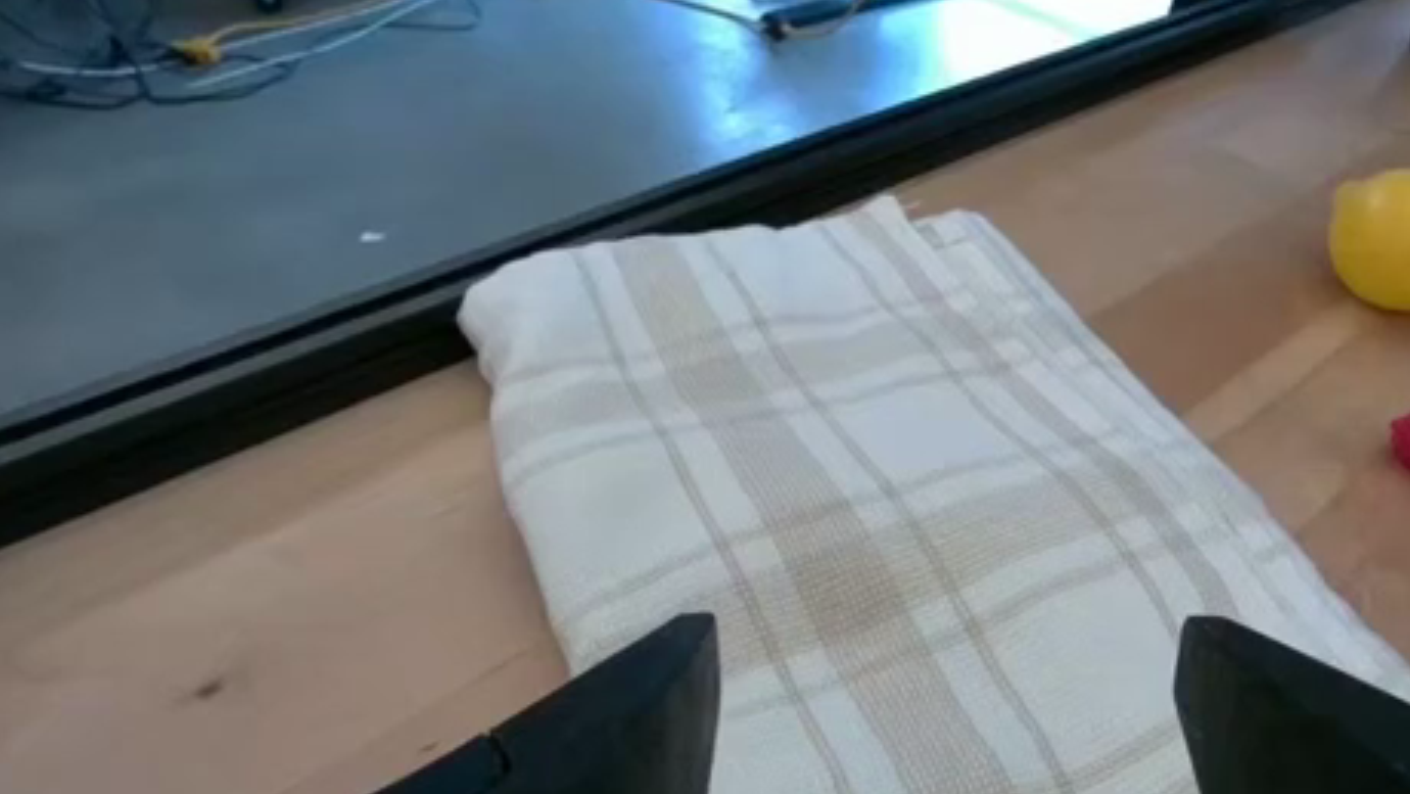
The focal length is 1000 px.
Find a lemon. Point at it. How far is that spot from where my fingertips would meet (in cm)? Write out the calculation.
Where the fingertips would meet: pixel (947, 662), depth ≈ 11.0 cm
Lemon: pixel (1408, 225), depth ≈ 32.1 cm
Forward = object depth - fingertip depth = 32.1 - 11.0 = 21.1 cm
Right of the fingertips ≈ 17.1 cm
Down from the fingertips ≈ -10.5 cm
Straight-line distance = sqrt(forward^2 + right^2 + down^2) = sqrt(21.1^2 + 17.1^2 + (-10.5)^2) = 29.1 cm
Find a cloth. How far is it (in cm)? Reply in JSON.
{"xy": [841, 452], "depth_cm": 24.8}
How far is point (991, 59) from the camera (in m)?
2.593
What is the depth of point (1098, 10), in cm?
293.3
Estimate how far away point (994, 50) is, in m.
2.630
